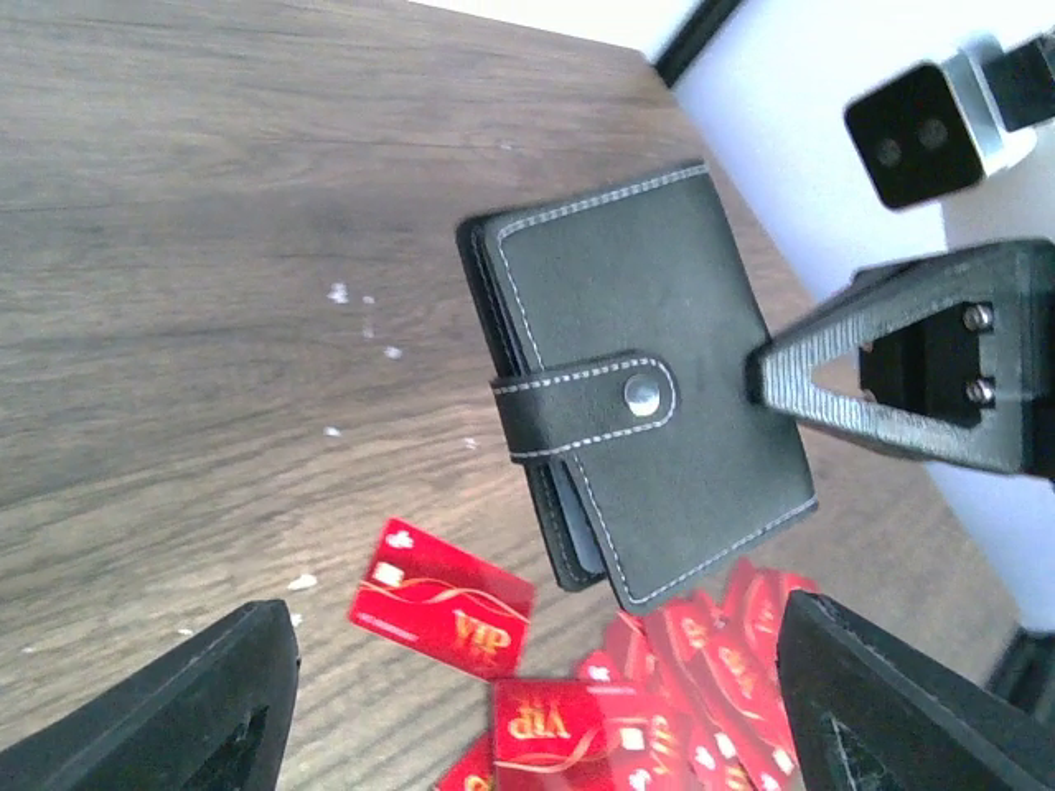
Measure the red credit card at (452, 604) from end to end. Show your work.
True span ≈ 8.5 cm
Endpoints: (368, 568), (525, 637)
Span in pixels = √((525 − 368)² + (637 − 568)²) = 171 px
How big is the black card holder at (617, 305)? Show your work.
True span ≈ 10.5 cm
Endpoints: (578, 197), (696, 580)
Span in pixels = √((696 − 578)² + (580 − 197)²) = 401 px
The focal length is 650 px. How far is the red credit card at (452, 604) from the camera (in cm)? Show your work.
Depth = focal length × true span ÷ span in pixels = 650 × 8.5 ÷ 171 = 32.3 cm
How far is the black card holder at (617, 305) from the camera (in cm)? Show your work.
Depth = focal length × true span ÷ span in pixels = 650 × 10.5 ÷ 401 = 17.0 cm
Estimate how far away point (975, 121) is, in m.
0.185
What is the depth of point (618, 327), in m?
0.166
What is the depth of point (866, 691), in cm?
7.2
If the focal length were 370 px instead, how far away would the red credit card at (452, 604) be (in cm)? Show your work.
Depth = focal length × true span ÷ span in pixels = 370 × 8.5 ÷ 171 = 18.4 cm
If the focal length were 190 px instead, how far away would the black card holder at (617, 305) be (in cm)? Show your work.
Depth = focal length × true span ÷ span in pixels = 190 × 10.5 ÷ 401 = 5.0 cm
